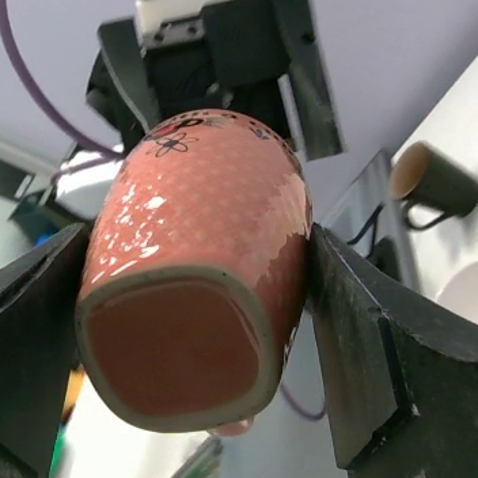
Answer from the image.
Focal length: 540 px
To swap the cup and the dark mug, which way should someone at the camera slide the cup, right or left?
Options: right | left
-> right
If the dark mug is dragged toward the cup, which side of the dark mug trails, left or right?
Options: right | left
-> right
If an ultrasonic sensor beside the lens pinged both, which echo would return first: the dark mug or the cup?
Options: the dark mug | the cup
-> the cup
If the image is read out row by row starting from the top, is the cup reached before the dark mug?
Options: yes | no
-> no
